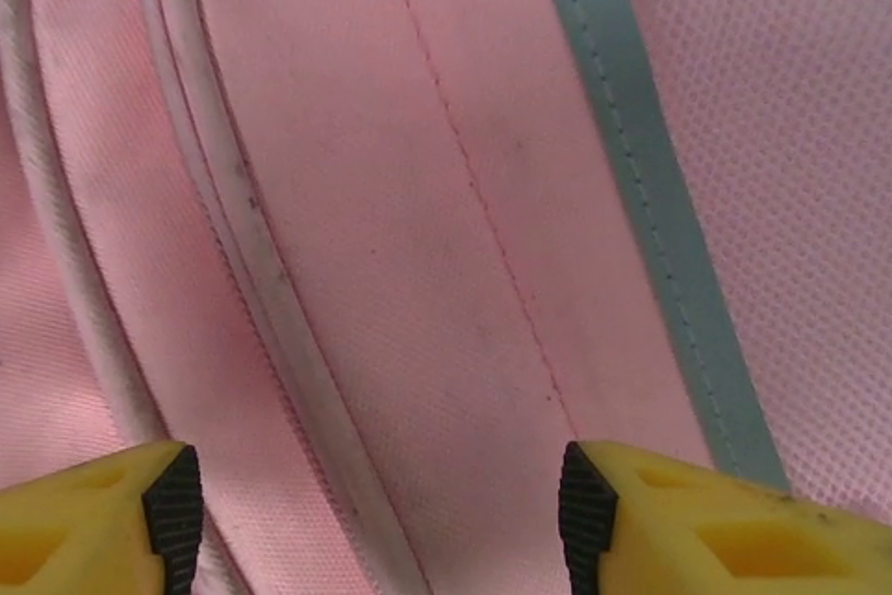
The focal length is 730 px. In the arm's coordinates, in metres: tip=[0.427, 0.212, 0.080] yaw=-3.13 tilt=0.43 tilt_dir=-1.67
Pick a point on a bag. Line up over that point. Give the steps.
Bag: at (371, 125)
Where the gripper would land: (378, 443)
Error right in the image ≈ 0.000 m
Error up in the image ≈ 0.046 m
Image right, in the arm's axes = (cos(yaw), sin(yaw)) = (cos(-3.13), sin(-3.13)) = (-1.000, -0.012)
Image up, in the arm's axes = (-sin(yaw), cos(yaw)) = (0.012, -1.000)
Move = error right × image right + error up × image up = 0.000 × (-1.000, -0.012) + 0.046 × (0.012, -1.000) = (0.001, -0.046) m
Target = tip + move = (0.427, 0.212) + (0.001, -0.046) = (0.428, 0.166) m
Distance to move = √(0.001² + (-0.046)²) = 0.046 m
Lined up before moving (within 0.02 m)? 0.046 ≥ 0.02, so no
